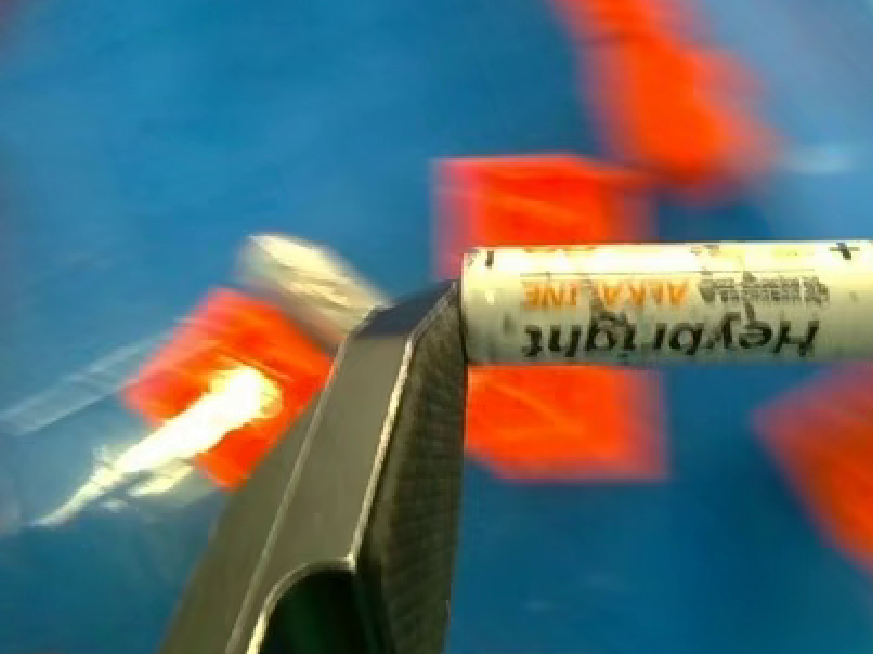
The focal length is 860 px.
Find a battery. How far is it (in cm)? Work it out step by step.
Position in the image: (674, 304)
Edges: (677, 244), (679, 363)
Size in pixels = sqrt((679 - 677)^2 + (363 - 244)^2) = 119 px
Physical size: about 1.3 cm
Distance = focal length * physical size / size in pixels = 860 * 1.3 / 119 = 9.4 cm
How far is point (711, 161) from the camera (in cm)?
17.7
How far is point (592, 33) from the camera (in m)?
0.192
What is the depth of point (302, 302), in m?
0.169
